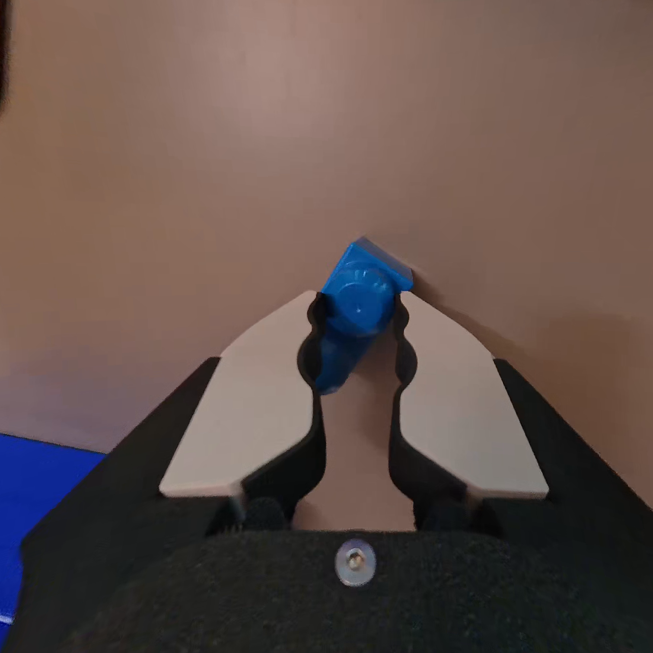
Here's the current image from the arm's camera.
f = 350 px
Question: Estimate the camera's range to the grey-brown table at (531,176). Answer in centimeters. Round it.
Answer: approximately 15 centimeters

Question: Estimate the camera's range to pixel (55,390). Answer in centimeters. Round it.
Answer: approximately 25 centimeters

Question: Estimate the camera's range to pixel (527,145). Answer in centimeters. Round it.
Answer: approximately 15 centimeters

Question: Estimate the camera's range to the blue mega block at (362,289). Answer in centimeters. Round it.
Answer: approximately 13 centimeters

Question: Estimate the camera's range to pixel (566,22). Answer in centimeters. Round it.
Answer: approximately 13 centimeters

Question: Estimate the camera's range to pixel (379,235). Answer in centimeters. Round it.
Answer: approximately 17 centimeters

